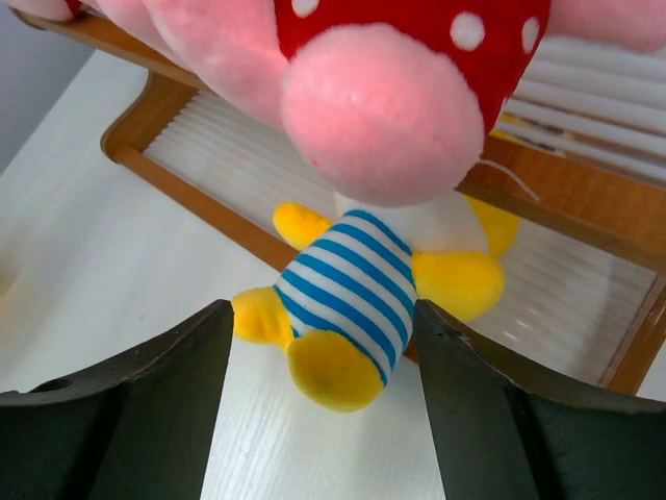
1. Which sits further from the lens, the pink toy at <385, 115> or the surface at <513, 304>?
surface at <513, 304>
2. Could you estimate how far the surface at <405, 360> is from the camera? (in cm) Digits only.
26
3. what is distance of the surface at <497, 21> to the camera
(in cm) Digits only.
9
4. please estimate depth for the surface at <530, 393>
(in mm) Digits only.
70
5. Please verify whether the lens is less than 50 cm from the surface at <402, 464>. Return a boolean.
true
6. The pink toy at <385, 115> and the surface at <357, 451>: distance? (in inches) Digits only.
9
